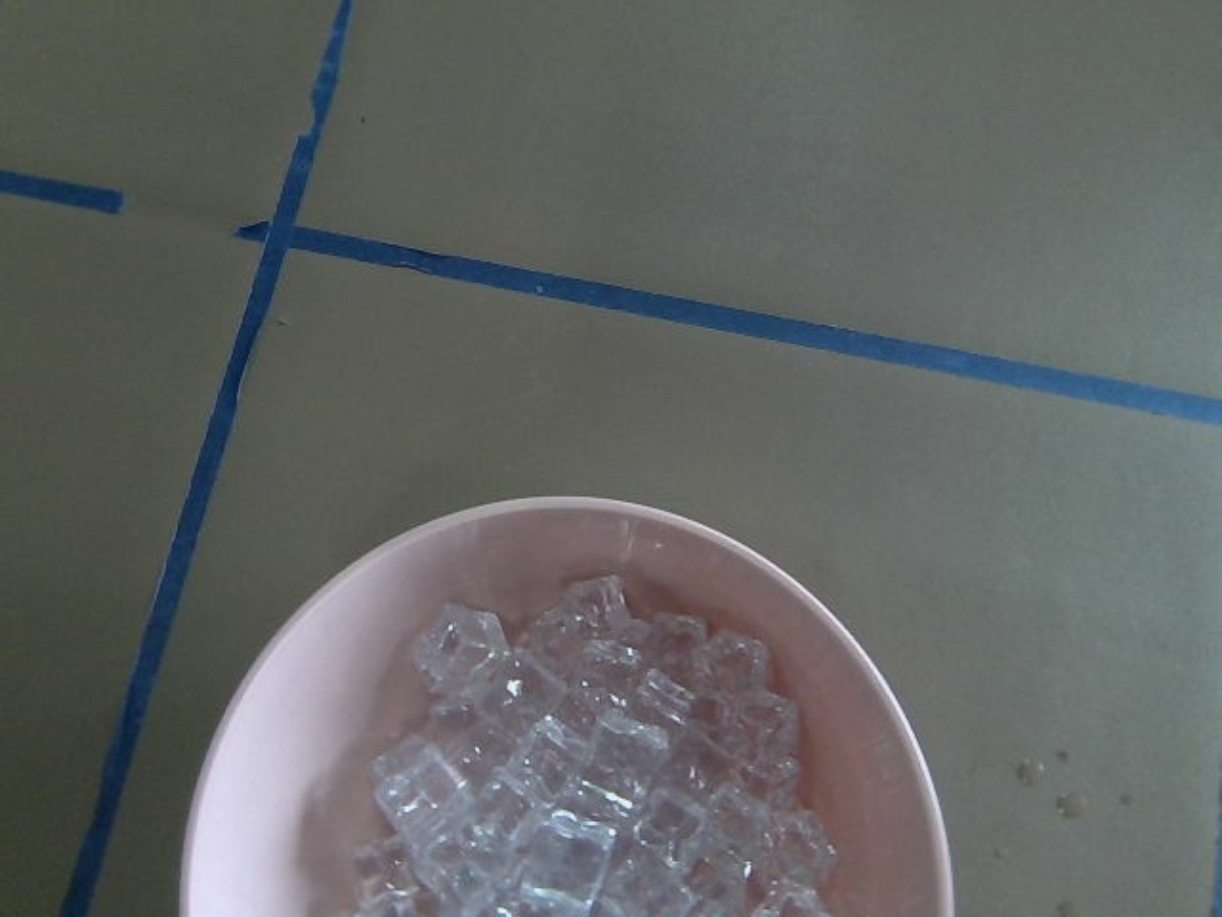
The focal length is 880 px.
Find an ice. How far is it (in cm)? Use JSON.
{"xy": [461, 650], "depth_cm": 30.2}
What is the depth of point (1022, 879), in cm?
31.5
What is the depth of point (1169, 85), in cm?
36.6
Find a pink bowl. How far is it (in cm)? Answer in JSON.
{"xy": [281, 810], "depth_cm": 27.5}
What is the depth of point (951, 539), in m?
0.337
